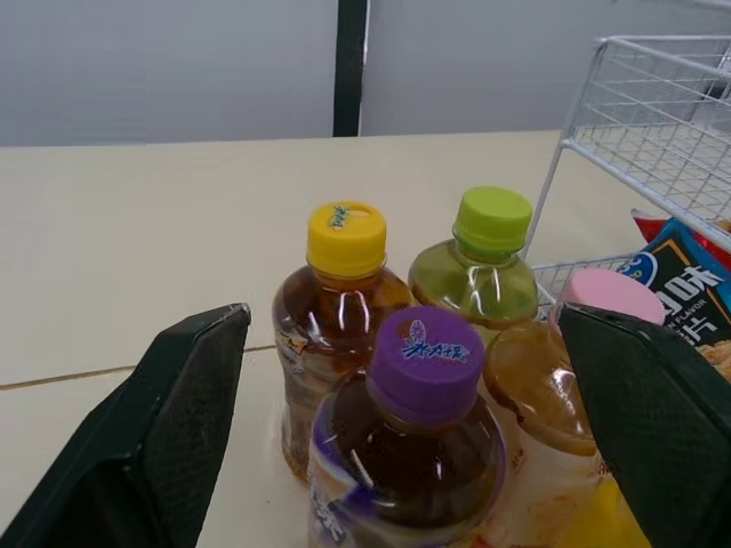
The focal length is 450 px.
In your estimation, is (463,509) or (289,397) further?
(289,397)

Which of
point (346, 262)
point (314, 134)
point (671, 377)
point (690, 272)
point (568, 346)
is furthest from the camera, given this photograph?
point (314, 134)

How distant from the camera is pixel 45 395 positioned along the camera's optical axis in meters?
0.271

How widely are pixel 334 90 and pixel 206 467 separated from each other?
2.489 ft

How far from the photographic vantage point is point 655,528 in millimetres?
70

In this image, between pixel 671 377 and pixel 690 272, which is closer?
pixel 671 377

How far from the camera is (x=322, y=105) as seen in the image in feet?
2.530

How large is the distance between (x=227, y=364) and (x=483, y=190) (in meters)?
0.141

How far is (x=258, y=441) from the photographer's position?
0.259 metres

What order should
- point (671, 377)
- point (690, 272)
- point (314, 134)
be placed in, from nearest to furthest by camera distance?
1. point (671, 377)
2. point (690, 272)
3. point (314, 134)

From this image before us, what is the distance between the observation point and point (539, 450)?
14.2 cm

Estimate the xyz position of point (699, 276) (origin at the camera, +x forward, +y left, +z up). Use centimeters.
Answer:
(24.6, -18.4, -0.1)

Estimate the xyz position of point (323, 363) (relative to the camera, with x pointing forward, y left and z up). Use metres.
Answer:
(0.176, 0.017, -0.035)

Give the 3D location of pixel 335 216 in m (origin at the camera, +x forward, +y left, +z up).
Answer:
(0.171, 0.012, 0.022)

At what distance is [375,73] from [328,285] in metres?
0.697

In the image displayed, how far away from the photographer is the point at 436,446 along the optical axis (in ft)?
0.397

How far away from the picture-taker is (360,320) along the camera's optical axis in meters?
0.173

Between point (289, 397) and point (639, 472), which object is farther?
point (289, 397)

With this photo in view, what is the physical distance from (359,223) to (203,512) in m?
0.114

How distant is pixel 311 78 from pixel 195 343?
0.751 meters

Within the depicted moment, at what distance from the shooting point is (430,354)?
4.46 inches

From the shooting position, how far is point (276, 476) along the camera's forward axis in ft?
0.796

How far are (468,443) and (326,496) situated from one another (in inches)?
1.74
